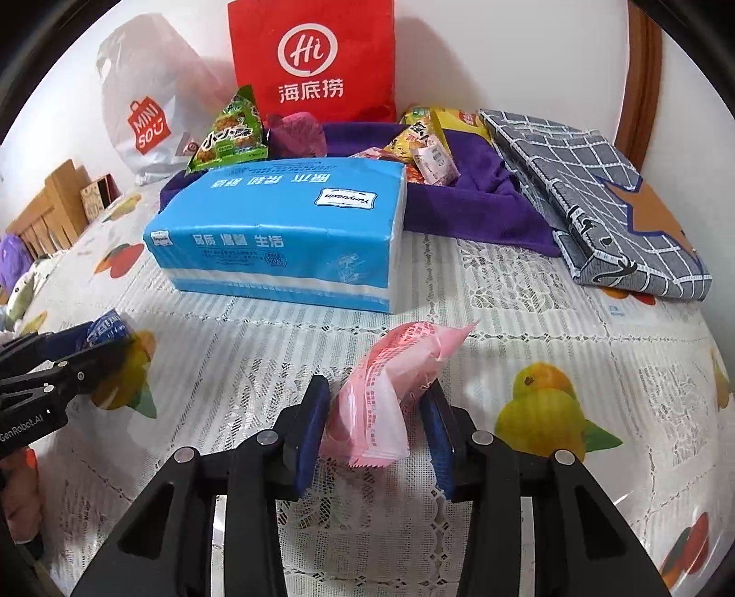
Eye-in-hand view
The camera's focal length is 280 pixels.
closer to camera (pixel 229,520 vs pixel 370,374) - Pixel 229,520.
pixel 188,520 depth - 1.6 inches.
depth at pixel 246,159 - 6.8 inches.
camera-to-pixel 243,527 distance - 1.6 inches.
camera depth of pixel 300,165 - 5.9 inches.
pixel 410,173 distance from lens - 8.6 inches.
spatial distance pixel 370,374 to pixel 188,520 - 2.8 inches.
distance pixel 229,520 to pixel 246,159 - 8.5 inches.
